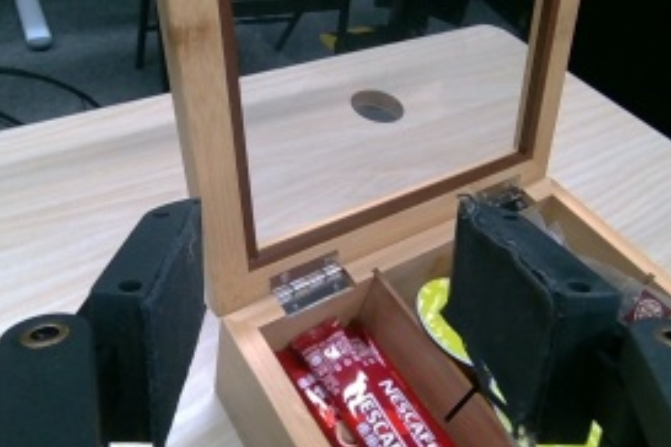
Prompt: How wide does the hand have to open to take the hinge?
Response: 18 millimeters

